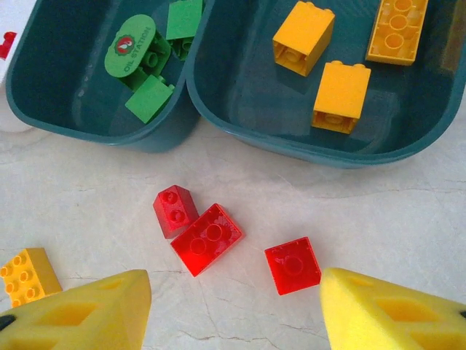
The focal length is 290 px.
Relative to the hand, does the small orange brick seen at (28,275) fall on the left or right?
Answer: Left
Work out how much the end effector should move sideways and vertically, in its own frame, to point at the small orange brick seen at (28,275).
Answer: Left: 0.174 metres; down: 0.111 metres
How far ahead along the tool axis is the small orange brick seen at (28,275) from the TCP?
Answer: 0.111 metres
